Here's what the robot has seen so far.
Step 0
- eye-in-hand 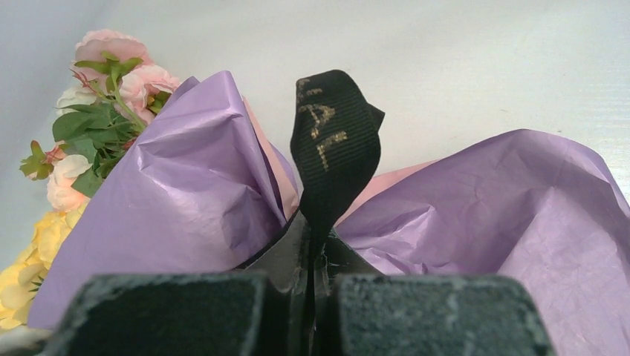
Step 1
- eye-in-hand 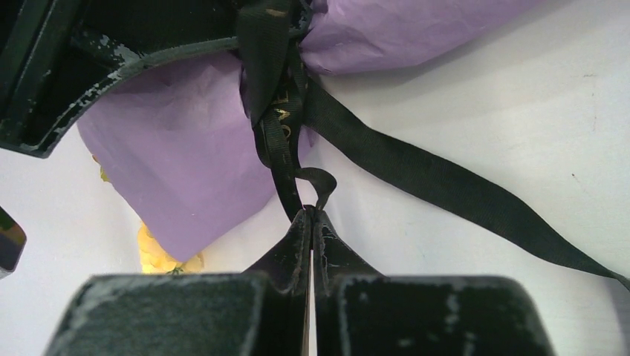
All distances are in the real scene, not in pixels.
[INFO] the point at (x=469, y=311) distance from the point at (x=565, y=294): 5.7in
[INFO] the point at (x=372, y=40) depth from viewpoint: 5.3in
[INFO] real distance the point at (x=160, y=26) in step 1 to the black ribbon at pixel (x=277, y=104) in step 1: 2.2in
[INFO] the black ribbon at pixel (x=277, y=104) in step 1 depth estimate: 5.9in
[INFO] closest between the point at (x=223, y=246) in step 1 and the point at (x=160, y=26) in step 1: the point at (x=160, y=26) in step 1
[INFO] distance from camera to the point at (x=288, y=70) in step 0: 13.0in
